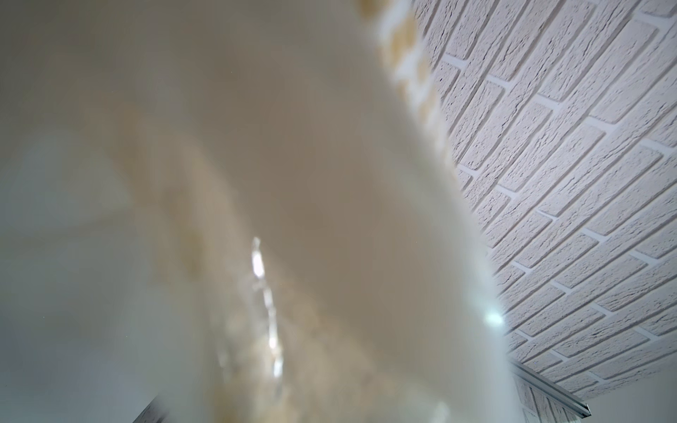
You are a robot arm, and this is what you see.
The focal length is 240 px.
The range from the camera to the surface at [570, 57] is 16 inches.
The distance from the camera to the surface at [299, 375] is 3 inches.
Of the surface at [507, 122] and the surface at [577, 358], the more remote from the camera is the surface at [577, 358].
